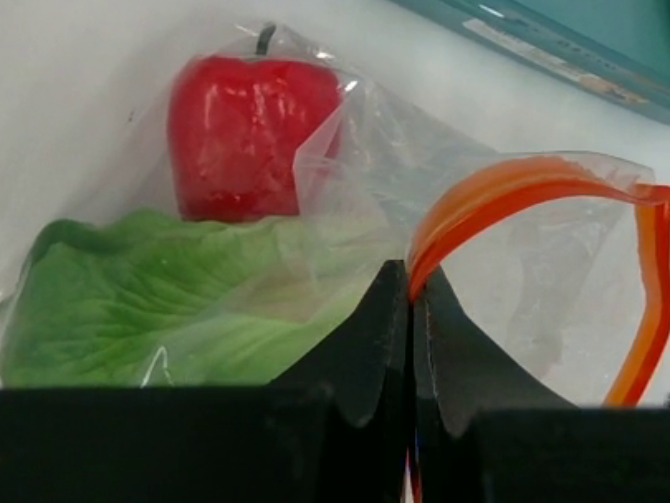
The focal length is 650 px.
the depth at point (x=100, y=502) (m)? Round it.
0.03 meters
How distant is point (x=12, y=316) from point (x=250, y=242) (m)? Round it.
0.10 meters
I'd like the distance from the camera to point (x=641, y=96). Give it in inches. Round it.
13 inches
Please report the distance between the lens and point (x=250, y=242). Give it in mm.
266 millimeters
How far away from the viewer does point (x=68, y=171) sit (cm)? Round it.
30 centimeters
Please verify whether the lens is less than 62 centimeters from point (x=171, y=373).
yes
